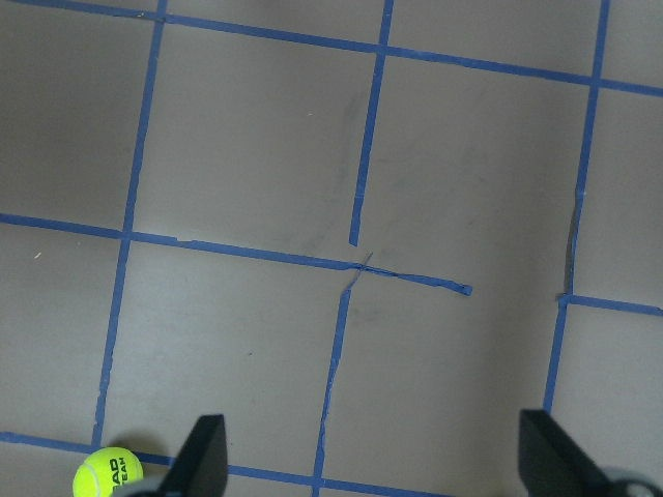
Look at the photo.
Please report the distance between the lens and the surface at x=557, y=181.
A. 524 millimetres B. 813 millimetres C. 338 millimetres D. 218 millimetres

A

how far away is the surface at x=557, y=181 from the surface at x=258, y=83
A. 343 millimetres B. 71 millimetres C. 156 millimetres

A

Taking depth into account, what's the distance between the surface at x=306, y=132 and the surface at x=315, y=143, in millimeters?

16 millimetres

In this picture, how far from the camera is the surface at x=258, y=83?
A. 520 millimetres B. 805 millimetres C. 336 millimetres

A

